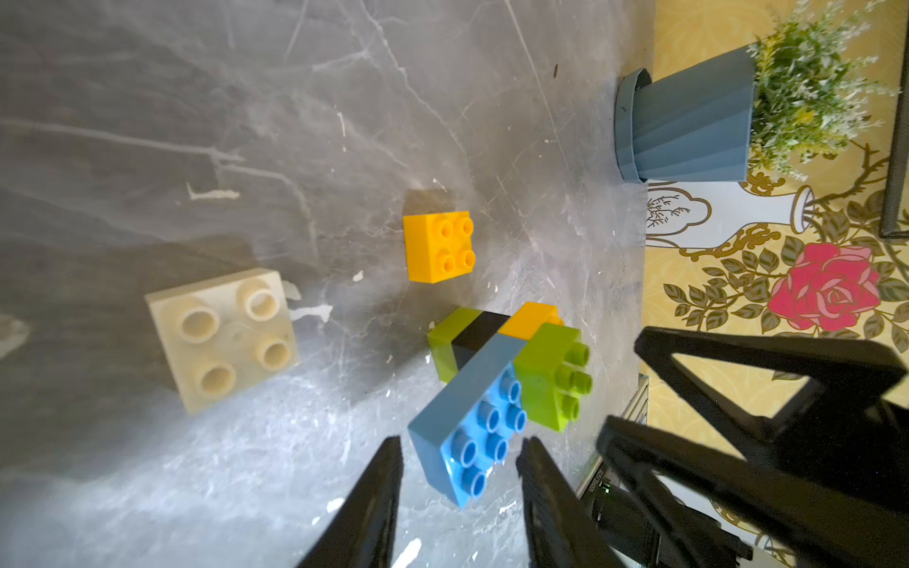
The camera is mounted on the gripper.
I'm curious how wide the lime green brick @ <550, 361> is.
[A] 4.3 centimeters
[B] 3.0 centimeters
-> B
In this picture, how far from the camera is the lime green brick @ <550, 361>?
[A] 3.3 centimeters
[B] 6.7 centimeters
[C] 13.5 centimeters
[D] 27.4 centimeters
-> C
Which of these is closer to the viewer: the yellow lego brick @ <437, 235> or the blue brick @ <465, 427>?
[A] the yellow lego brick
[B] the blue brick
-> B
